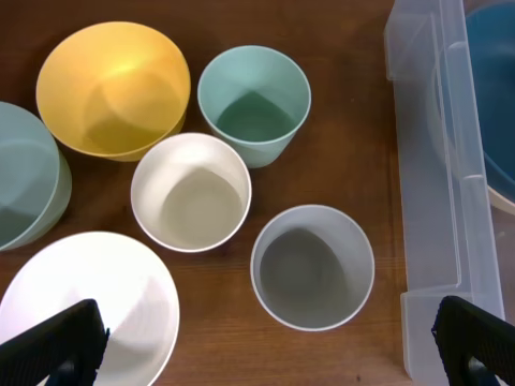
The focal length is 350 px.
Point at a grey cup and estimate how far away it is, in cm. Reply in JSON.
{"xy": [311, 256], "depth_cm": 29.3}
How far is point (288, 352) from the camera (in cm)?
27.8
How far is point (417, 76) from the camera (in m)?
0.27
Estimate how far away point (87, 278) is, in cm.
27.3
